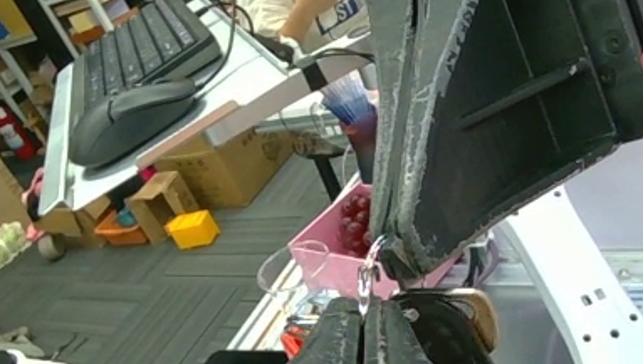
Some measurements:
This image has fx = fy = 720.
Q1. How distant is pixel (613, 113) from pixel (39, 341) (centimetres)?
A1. 303cm

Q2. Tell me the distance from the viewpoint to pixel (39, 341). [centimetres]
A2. 290cm

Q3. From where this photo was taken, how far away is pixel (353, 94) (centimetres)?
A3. 99cm

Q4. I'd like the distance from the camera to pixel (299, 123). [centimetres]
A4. 143cm

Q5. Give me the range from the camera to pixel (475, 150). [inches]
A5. 7in

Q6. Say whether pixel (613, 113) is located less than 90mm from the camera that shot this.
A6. No

